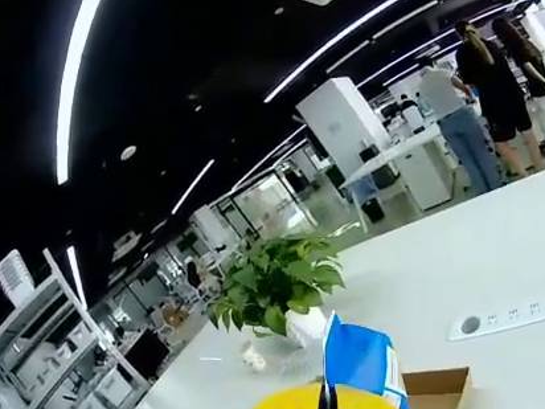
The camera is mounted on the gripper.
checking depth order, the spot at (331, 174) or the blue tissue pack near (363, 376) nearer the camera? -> The blue tissue pack near (363, 376).
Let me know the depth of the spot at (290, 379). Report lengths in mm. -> 602 millimeters.
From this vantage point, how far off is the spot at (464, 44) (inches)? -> 63.9 inches.
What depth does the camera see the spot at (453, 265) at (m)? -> 0.568 meters.
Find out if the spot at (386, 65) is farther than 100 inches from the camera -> Yes.
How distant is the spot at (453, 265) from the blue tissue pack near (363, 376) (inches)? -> 24.2 inches.
